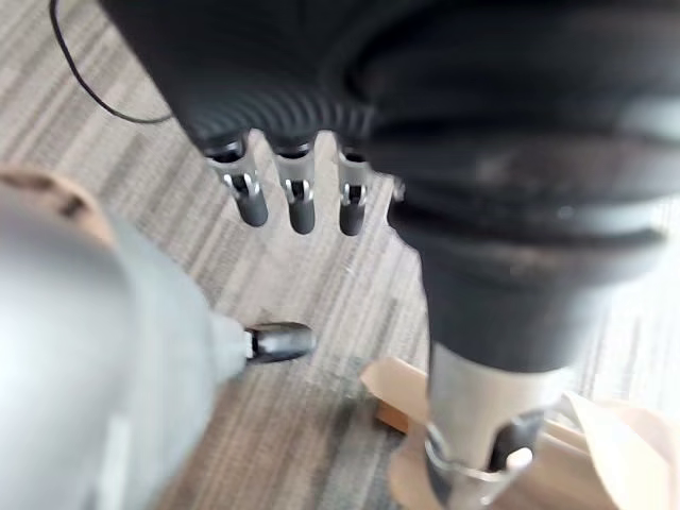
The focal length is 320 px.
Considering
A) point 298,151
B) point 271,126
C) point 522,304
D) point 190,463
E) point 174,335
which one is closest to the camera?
point 522,304

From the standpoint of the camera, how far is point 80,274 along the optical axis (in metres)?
0.075

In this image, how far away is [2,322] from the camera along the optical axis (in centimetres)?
6.1

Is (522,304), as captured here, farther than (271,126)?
No

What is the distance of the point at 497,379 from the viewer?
6.4cm

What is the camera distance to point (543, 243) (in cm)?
4.7

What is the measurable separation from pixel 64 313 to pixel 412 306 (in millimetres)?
568

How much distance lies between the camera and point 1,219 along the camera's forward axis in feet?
0.221

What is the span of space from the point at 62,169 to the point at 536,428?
0.661 meters

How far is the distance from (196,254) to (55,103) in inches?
12.70

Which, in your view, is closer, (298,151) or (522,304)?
(522,304)

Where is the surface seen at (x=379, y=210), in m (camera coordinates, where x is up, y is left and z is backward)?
(0.105, -0.061, -0.624)

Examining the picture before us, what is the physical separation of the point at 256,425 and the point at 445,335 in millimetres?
515

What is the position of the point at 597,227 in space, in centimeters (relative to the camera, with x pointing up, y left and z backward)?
(0.5, -3.5, -4.5)

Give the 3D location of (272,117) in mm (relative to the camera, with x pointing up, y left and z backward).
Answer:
(32, 16, -70)

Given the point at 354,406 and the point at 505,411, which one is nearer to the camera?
the point at 505,411

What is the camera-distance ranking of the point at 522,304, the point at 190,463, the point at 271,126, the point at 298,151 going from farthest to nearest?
the point at 190,463, the point at 298,151, the point at 271,126, the point at 522,304

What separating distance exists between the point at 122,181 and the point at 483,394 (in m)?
0.608

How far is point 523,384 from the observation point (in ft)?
0.204

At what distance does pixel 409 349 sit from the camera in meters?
0.584

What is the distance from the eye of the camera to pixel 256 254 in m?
0.545

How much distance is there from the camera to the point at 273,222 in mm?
563

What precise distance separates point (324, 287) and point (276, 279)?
0.274ft
